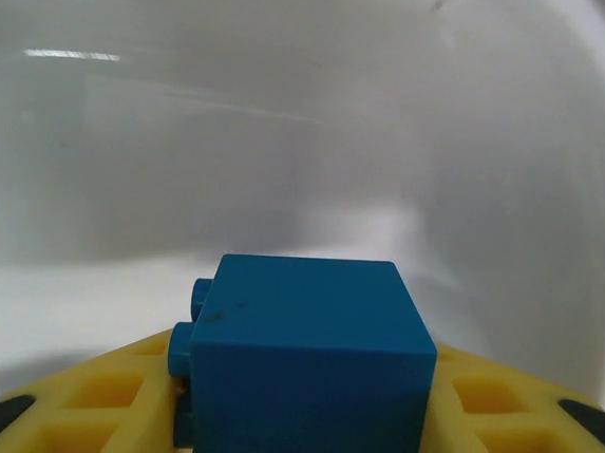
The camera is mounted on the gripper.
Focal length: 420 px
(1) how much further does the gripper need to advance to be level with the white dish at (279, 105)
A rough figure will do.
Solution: 46 mm
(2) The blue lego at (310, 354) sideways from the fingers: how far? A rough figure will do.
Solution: right 2 mm
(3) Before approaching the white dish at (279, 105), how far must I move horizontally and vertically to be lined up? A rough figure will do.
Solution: left 5 mm, then up 46 mm
